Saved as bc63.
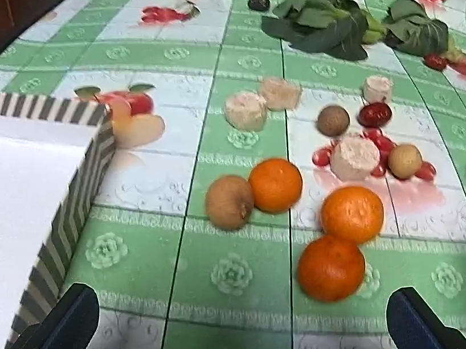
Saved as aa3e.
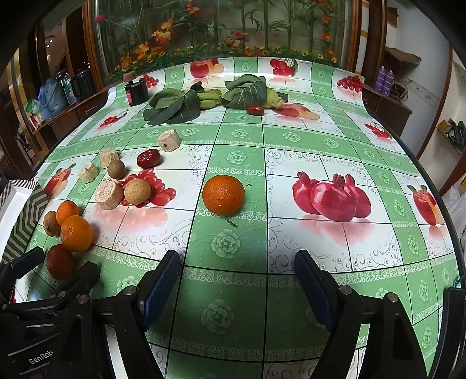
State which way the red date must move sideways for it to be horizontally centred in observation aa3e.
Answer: right
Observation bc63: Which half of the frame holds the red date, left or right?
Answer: right
